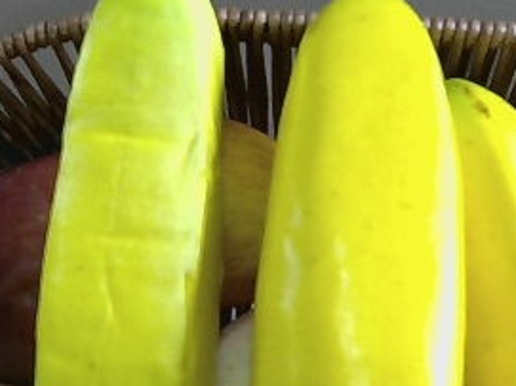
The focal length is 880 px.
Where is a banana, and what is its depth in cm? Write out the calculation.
Location: (358, 303)
Opposite edges: (257, 318), (460, 329)
Span in pixels = √((460 - 257)² + (329 - 318)²) = 203 px
Physical span ≈ 3.7 cm
Distance = focal length × physical span / span in pixels = 880 × 3.7 / 203 = 16.0 cm
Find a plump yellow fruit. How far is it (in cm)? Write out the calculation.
Location: (130, 274)
Opposite edges: (41, 300), (218, 300)
Span in pixels = 218 - 41 = 177 px
Physical span ≈ 3.7 cm
Distance = focal length × physical span / span in pixels = 880 × 3.7 / 177 = 18.4 cm
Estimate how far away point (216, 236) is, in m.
0.191
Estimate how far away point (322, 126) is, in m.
0.177
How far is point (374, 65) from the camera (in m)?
0.182
